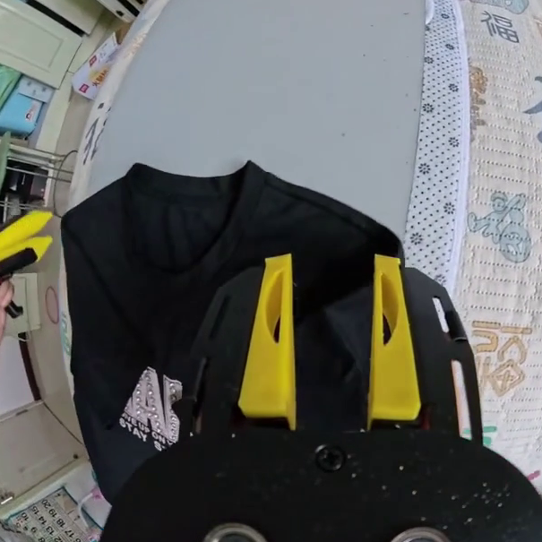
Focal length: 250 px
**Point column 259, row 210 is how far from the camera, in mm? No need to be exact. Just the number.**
177

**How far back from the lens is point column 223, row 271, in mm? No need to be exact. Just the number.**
189

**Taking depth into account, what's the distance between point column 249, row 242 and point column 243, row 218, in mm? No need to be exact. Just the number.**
18

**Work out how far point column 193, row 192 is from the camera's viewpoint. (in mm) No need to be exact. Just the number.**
199

